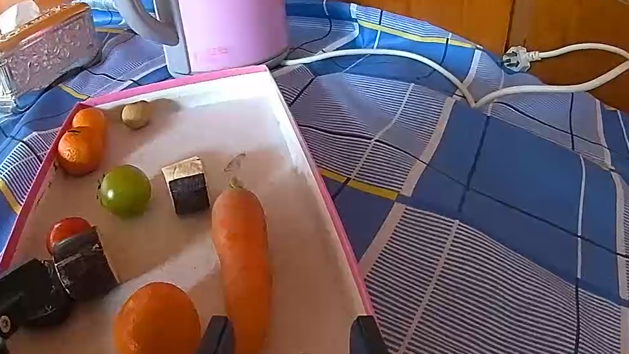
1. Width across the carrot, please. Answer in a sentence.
I'd estimate 0.025 m.
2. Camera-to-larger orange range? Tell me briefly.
Roughly 0.152 m.
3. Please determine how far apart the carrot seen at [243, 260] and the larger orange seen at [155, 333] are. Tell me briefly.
Best guess: 0.056 m.
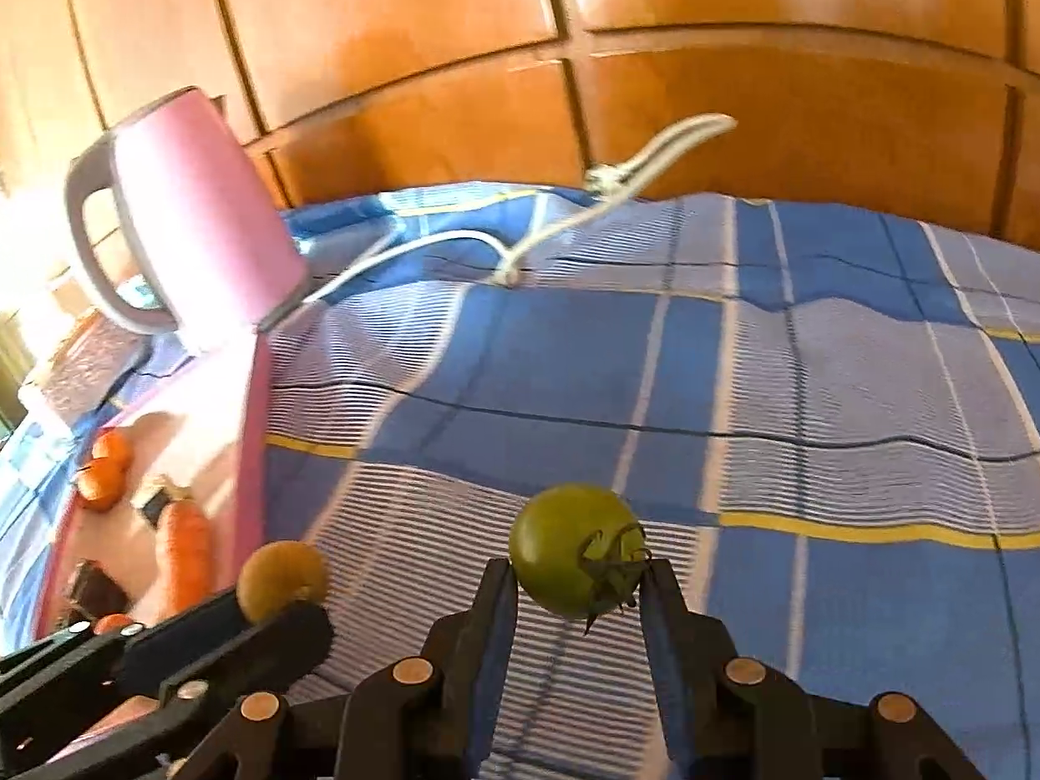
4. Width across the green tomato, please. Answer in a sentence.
I'd estimate 0.031 m.
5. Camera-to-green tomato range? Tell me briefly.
Roughly 0.109 m.
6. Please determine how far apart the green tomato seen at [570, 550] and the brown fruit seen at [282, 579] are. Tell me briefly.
Best guess: 0.082 m.
